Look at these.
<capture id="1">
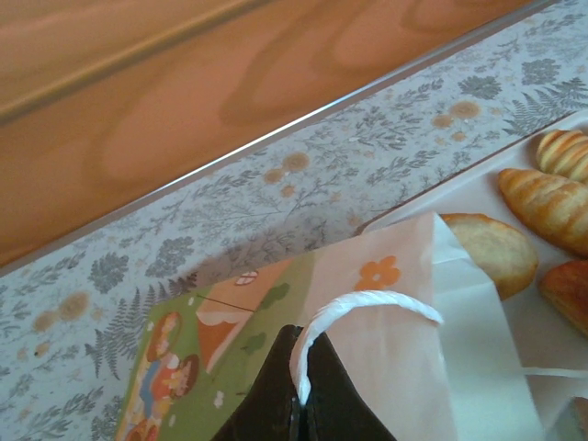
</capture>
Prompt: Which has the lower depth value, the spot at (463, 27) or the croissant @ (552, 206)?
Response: the croissant @ (552, 206)

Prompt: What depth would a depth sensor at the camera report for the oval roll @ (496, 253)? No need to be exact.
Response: Maybe 332 millimeters.

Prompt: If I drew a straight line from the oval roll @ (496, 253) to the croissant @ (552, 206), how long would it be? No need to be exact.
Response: 93 millimeters

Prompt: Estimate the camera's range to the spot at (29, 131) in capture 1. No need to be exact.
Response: Roughly 444 millimeters.

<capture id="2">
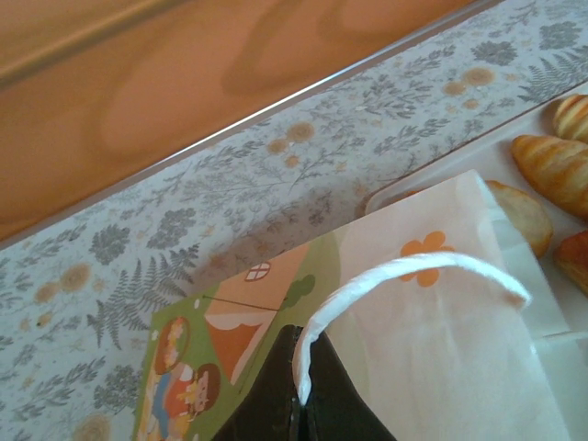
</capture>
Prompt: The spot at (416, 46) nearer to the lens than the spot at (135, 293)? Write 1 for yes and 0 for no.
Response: 0

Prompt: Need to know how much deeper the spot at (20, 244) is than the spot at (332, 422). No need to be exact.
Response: Close to 456 millimeters.

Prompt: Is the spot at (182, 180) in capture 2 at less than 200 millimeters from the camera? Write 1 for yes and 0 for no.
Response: 0

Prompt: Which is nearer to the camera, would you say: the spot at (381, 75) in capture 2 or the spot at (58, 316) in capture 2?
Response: The nearer one is the spot at (58, 316) in capture 2.

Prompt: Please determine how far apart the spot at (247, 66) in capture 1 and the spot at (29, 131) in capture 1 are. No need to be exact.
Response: That's roughly 295 millimeters.

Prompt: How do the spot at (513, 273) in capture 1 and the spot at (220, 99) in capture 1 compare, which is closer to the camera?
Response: The spot at (513, 273) in capture 1 is nearer.

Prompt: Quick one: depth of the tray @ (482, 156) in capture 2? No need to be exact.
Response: Roughly 417 millimeters.

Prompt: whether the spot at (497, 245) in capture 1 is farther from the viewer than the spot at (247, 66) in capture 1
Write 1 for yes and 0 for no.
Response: 0

